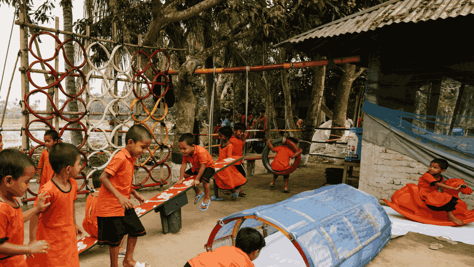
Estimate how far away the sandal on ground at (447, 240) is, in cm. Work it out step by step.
Edge pixels: (434, 236), (457, 243)
True size ≈ 33.7 cm
Apparent size = √((457 − 434)² + (243 − 236)²) = 24 px
Focal length ≈ 350 px
Depth = focal length × true size ÷ apparent size = 350 × 33.7 ÷ 24 = 491.5 cm
